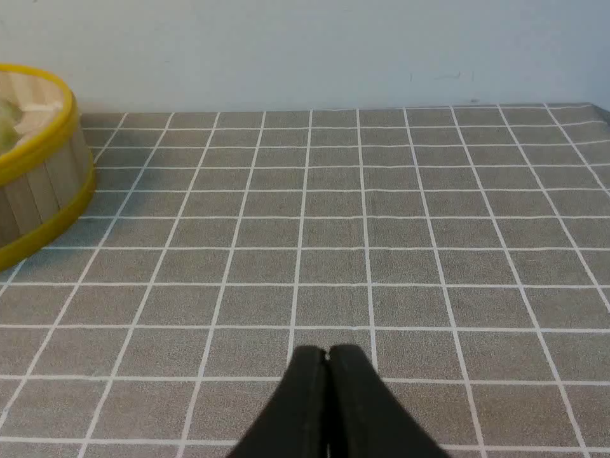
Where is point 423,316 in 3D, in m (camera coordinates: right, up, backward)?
(0.070, -0.052, -0.341)

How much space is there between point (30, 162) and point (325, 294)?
21.5 centimetres

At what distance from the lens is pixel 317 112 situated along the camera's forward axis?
592mm

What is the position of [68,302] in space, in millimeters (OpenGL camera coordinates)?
(-148, -46, -363)

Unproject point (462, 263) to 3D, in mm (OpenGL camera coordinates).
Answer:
(104, -23, -381)

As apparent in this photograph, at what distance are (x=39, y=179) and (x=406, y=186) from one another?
27.3 cm

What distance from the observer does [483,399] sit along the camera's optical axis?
0.290 m

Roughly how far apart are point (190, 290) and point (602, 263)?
26.8 centimetres

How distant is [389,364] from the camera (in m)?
0.312

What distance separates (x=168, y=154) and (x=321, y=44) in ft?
0.596

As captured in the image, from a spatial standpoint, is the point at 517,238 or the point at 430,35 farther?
the point at 430,35

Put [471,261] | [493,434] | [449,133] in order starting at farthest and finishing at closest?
[449,133] → [471,261] → [493,434]

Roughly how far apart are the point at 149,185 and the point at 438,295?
25.9 centimetres

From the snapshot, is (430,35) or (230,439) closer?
(230,439)

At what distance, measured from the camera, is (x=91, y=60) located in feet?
1.901

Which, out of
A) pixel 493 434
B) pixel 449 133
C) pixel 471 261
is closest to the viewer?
pixel 493 434

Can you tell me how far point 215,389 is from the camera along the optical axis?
0.302 m

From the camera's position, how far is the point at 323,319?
343 millimetres

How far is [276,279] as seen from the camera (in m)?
0.375

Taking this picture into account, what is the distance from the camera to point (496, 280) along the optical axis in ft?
1.201

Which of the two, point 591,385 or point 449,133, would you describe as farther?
point 449,133

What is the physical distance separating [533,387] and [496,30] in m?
0.375

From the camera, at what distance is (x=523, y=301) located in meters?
0.349
